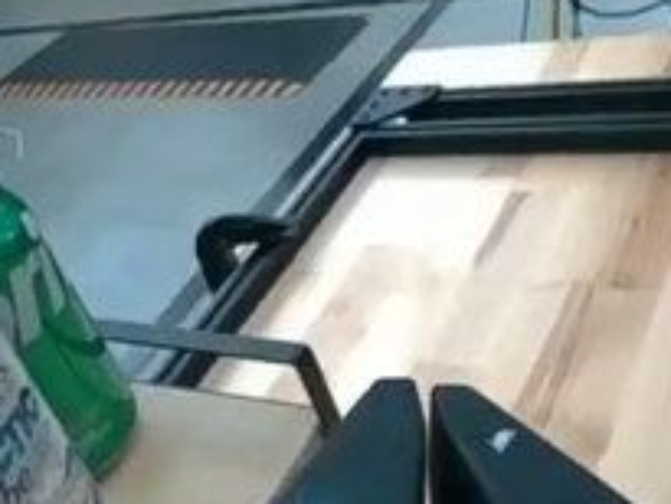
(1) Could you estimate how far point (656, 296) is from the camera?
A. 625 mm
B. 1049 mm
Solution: A. 625 mm
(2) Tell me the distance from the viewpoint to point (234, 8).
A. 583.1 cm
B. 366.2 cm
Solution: B. 366.2 cm
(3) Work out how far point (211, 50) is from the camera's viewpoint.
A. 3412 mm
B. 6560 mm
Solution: A. 3412 mm
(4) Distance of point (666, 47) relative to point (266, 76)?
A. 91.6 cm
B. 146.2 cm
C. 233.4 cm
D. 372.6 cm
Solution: C. 233.4 cm
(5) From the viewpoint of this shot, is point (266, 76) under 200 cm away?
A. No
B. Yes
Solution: A. No
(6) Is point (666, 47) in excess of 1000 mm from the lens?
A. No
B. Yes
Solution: A. No
